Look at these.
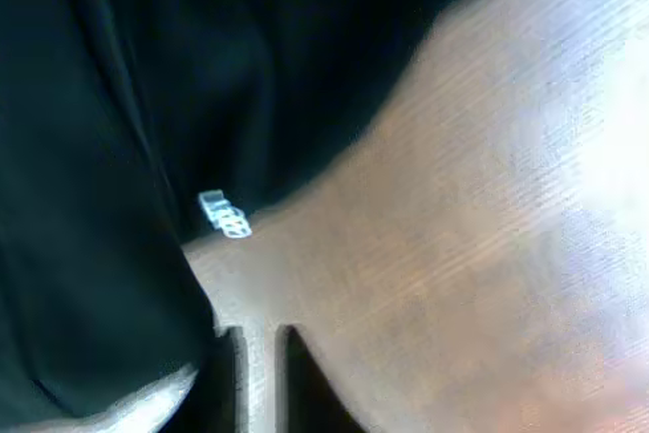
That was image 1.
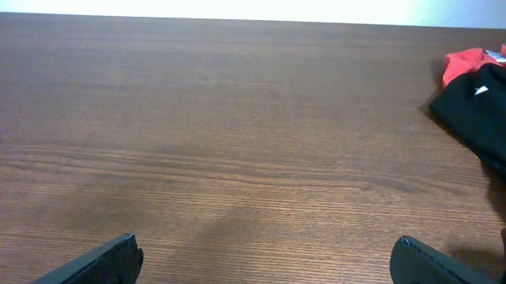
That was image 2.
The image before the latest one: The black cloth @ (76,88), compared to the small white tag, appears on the left side in the image.
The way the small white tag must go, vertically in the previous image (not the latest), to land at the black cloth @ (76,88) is up.
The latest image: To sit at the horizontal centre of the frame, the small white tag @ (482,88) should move left.
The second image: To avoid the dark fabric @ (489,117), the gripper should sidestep left.
